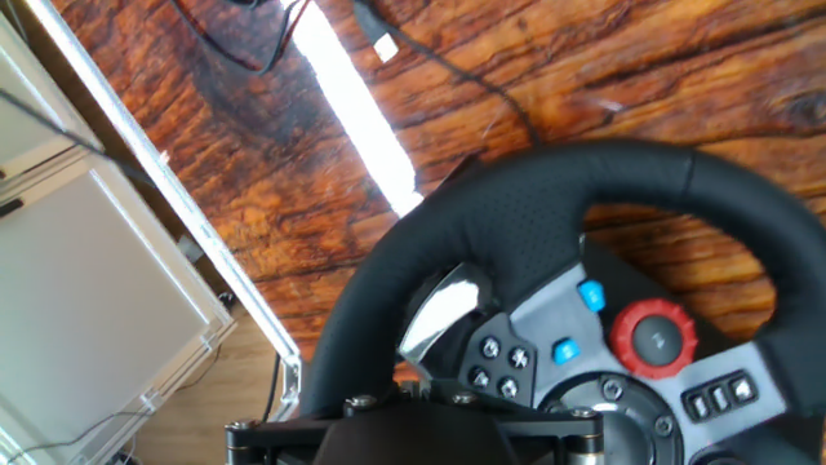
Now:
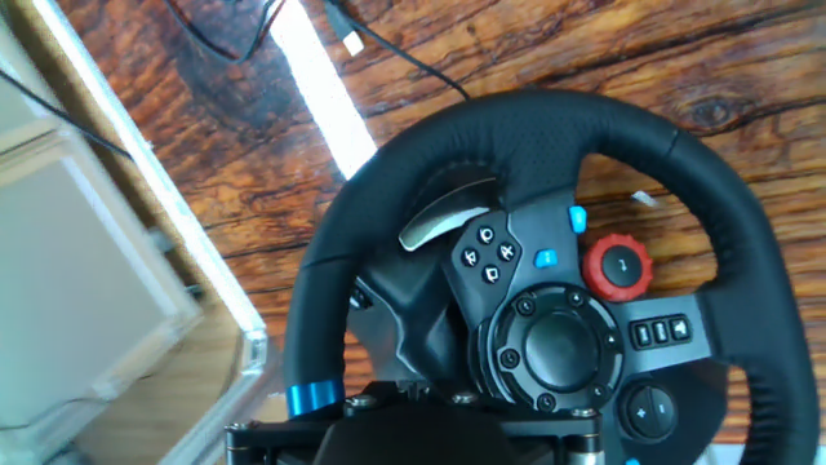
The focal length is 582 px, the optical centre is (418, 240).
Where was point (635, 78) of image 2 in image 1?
[719, 72]
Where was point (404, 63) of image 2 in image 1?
[442, 69]
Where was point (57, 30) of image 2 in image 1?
[65, 47]
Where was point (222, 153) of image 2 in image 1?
[246, 172]
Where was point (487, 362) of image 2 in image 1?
hidden
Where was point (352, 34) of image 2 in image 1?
[386, 36]
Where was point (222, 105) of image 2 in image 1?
[244, 121]
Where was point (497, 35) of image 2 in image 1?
[552, 29]
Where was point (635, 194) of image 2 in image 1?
hidden
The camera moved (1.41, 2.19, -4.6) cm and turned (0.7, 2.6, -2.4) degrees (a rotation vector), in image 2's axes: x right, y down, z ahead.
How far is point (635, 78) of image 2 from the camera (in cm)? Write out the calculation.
Match in image 1: (719, 72)
Lens distortion: small
With the camera's turn undone = (719, 72) rotated by (-0.7, -2.6, 2.4) degrees = (692, 95)
Parallax in x = 692 - 635 = 57 px
Pixels from centre = 692 - 418 = 274 px
Depth = (focal length · move right - pixels from centre · move ahead) / parallax = (582 · 1.41 - 274 · (-4.6)) / 57 = (820.62 - (-1260.4)) / 57 = 2081.02 / 57 = 36.5 cm
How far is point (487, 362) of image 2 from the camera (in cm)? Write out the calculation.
Match in image 1: hidden, so can't triangulate
Estimated depth ≈ 30.2 cm
